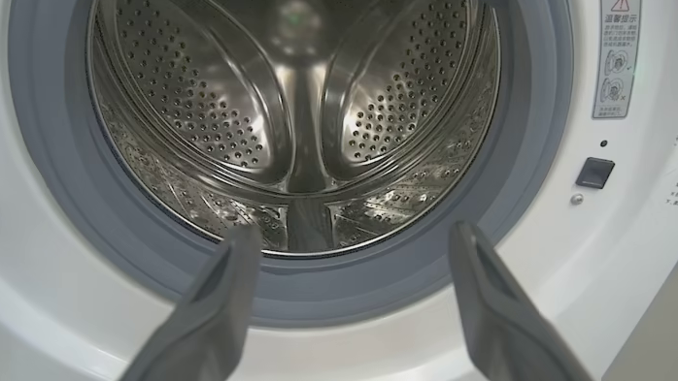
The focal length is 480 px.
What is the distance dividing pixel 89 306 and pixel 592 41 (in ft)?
1.255

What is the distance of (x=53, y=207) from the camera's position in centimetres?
30.8

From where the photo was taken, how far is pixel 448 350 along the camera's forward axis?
1.257 ft

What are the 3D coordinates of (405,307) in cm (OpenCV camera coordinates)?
(5.3, 9.3, 36.7)

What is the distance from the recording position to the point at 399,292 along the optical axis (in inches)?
14.28

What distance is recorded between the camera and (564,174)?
316mm

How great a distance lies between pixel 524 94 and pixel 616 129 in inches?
2.66

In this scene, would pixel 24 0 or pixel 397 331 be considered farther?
pixel 397 331

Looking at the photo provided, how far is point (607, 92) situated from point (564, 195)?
0.246 ft

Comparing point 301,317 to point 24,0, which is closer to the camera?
point 24,0

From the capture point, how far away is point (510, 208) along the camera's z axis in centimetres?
32.7

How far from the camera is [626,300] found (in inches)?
13.77

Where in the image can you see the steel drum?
[299, 56]

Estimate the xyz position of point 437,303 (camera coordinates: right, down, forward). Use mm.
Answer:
(77, 88, 361)

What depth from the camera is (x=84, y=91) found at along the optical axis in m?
0.285

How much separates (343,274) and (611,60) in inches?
9.36

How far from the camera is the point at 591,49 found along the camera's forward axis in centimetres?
27.5
